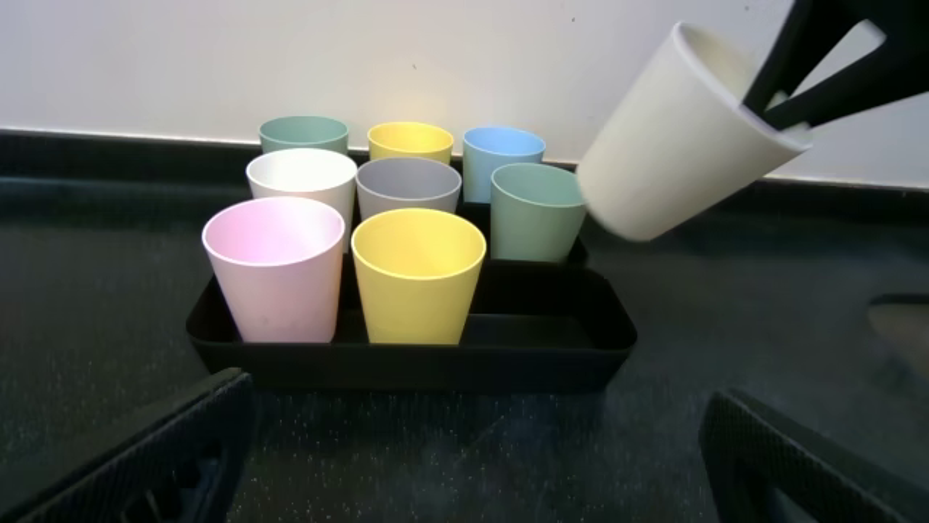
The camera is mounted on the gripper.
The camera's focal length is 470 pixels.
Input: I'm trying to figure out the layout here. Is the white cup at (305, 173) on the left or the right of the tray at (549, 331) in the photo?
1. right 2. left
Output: 2
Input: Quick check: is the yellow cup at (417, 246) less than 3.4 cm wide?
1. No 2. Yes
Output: 1
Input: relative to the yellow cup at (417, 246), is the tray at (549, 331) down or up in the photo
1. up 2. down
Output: 2
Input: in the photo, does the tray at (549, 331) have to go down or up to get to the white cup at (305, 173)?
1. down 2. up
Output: 2
